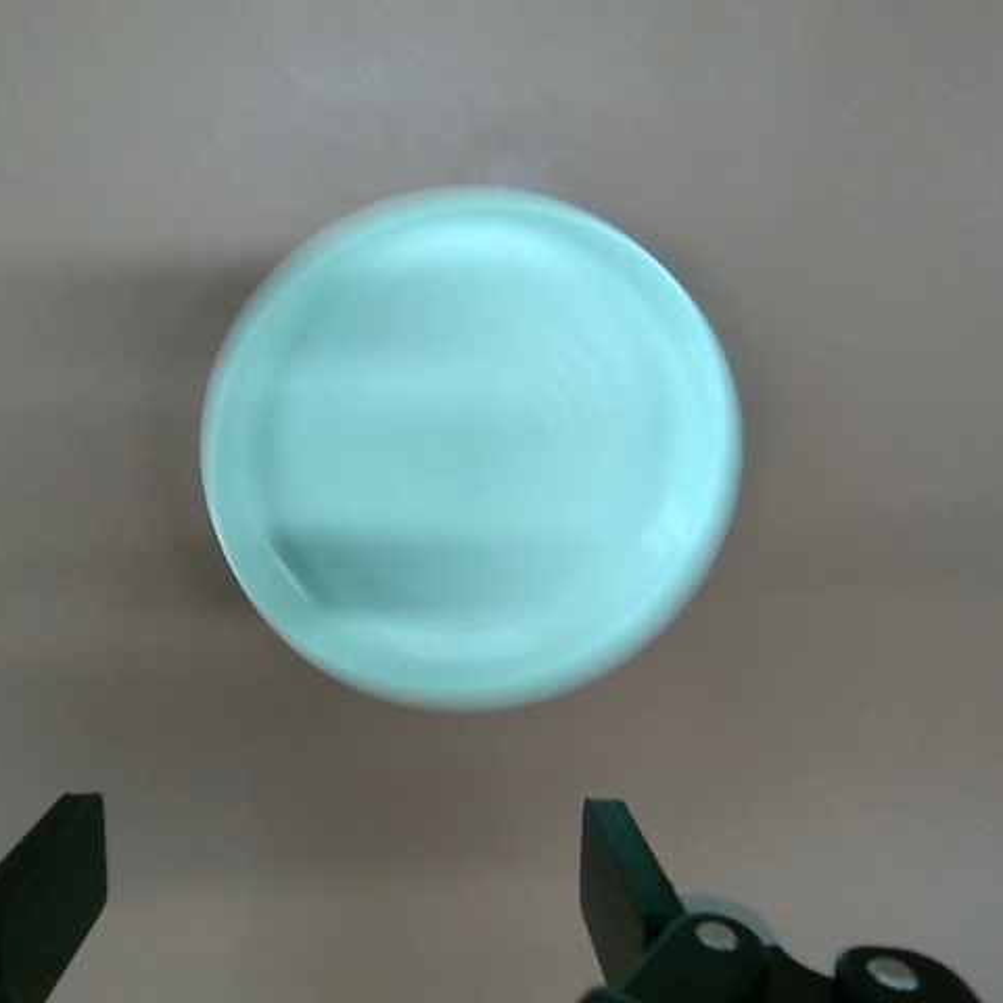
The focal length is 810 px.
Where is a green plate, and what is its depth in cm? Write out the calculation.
Pixel: (471, 429)
Edge pixels: (282, 635), (656, 261)
Apparent size = sqrt((656 - 282)^2 + (635 - 261)^2) = 529 px
True size ≈ 18.9 cm
Depth = focal length * true size / apparent size = 810 * 18.9 / 529 = 28.9 cm
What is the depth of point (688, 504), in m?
0.30
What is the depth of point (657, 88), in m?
0.26
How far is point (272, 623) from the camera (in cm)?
30.8
